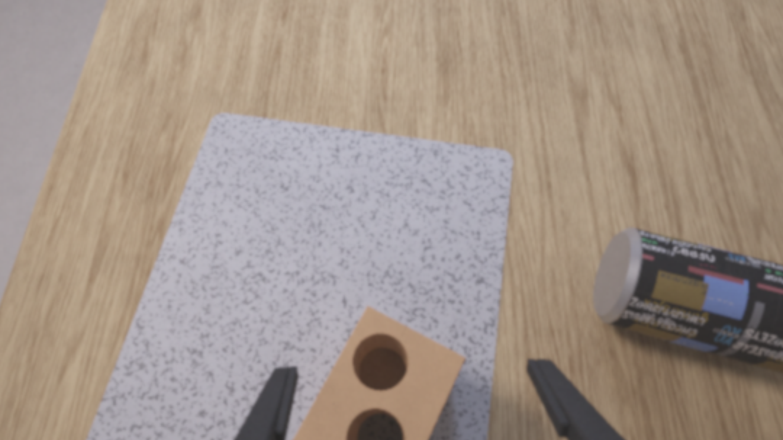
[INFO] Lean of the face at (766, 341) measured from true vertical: 38 degrees
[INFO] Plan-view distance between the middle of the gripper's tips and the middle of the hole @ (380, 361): 22mm
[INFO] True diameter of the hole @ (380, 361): 31mm
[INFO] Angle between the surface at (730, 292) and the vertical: 79 degrees
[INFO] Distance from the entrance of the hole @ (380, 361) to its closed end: 49mm
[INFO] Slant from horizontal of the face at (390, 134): 7 degrees
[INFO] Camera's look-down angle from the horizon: 66 degrees
